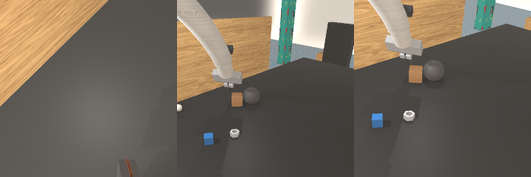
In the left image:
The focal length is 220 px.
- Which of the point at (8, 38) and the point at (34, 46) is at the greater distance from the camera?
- The point at (34, 46).
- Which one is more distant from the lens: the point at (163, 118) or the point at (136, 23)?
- The point at (136, 23).
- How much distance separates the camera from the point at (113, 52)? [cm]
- Around 26.2 centimeters.
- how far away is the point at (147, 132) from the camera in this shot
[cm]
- Around 21.2 centimeters.
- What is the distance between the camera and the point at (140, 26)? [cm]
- Around 28.2 centimeters.
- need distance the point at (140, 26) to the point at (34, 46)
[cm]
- Around 54.7 centimeters.
